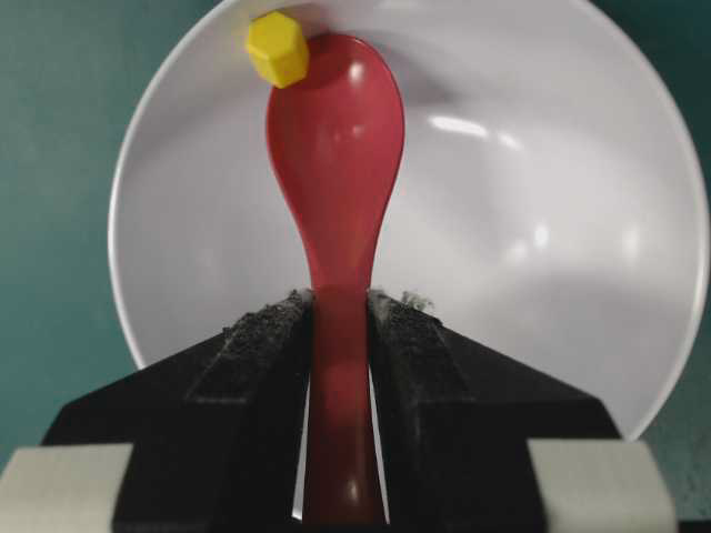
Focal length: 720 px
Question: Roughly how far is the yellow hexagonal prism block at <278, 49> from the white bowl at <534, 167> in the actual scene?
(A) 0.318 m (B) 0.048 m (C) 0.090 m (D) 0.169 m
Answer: (C) 0.090 m

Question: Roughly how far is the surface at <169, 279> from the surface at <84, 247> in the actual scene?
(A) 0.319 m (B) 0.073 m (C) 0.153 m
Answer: (B) 0.073 m

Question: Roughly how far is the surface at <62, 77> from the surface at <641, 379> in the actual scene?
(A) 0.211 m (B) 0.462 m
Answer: (A) 0.211 m

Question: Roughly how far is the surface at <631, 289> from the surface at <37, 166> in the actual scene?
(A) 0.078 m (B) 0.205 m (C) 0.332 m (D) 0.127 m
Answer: (B) 0.205 m

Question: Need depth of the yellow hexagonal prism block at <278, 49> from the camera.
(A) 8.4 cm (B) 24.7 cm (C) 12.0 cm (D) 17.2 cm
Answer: (D) 17.2 cm

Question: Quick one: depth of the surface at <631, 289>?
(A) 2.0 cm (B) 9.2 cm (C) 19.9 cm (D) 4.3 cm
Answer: (C) 19.9 cm

